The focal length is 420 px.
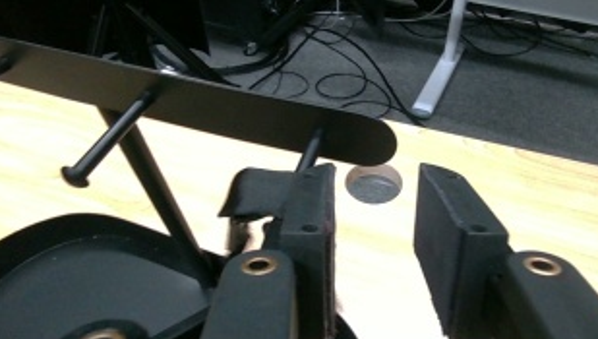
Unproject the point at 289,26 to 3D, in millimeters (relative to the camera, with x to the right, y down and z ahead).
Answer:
(-32, -567, 1700)

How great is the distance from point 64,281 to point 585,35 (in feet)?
6.433

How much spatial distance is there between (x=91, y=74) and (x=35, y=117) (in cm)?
36.8

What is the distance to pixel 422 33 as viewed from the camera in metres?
1.735

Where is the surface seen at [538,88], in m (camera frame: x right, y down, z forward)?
(0.850, -0.289, 1.416)

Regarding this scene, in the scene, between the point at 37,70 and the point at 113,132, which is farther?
the point at 37,70

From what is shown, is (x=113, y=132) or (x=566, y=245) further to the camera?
(x=566, y=245)

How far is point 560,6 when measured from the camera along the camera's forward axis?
1.280 m

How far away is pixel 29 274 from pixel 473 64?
1563 mm

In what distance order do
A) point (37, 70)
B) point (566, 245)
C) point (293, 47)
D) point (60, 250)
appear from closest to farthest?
point (37, 70) → point (566, 245) → point (60, 250) → point (293, 47)

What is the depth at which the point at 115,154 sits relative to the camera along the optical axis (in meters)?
0.419

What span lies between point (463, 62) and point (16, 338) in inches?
62.53

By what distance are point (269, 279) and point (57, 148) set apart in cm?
43.4

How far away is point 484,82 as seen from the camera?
1464mm

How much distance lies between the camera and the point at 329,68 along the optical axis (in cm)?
160.8

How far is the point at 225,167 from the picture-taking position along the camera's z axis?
0.393 m

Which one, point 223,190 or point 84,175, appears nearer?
point 84,175

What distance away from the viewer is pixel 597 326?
5.2 cm

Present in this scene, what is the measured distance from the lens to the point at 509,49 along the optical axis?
5.230 ft

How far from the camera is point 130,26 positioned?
4.675 feet

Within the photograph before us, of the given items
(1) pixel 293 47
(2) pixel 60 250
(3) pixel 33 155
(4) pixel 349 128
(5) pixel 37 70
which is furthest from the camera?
(1) pixel 293 47

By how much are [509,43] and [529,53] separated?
0.090 meters

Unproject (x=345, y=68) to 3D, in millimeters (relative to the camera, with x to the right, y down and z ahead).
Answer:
(181, -381, 1600)
